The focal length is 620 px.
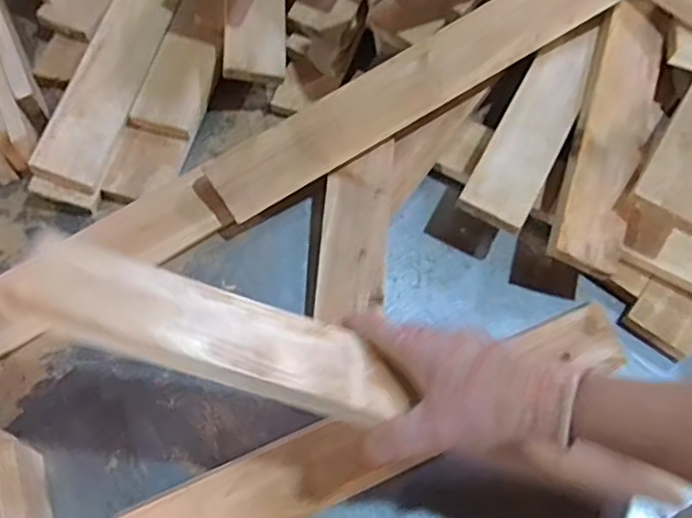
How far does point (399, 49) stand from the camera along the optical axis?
706 mm

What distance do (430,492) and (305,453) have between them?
12.4 centimetres

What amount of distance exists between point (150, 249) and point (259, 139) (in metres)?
0.165

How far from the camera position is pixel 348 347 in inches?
18.09

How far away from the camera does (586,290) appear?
0.714 metres

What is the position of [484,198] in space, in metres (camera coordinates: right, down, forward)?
(0.145, -0.063, 0.660)

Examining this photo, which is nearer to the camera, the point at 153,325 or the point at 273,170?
the point at 153,325

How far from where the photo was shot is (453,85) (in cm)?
67.8

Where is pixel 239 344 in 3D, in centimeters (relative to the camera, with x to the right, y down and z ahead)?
(-7.2, 5.9, 42.0)

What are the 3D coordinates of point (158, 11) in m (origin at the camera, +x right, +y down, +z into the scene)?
(-0.228, -0.300, 0.752)

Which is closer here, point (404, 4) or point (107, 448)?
point (107, 448)

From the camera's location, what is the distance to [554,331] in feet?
2.046

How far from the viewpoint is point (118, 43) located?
713 mm

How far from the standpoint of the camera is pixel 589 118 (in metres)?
0.680

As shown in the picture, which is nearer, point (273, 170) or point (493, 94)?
point (273, 170)

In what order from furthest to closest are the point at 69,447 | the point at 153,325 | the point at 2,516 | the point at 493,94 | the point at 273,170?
the point at 493,94 > the point at 273,170 > the point at 69,447 > the point at 2,516 > the point at 153,325

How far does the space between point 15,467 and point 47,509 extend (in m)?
0.061

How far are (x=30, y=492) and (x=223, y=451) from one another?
6.47 inches

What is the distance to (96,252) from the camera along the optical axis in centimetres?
41.7

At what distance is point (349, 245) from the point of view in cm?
64.2

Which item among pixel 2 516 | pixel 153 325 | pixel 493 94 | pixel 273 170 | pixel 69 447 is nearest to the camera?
pixel 153 325

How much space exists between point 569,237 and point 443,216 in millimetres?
152

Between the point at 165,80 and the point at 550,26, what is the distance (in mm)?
437
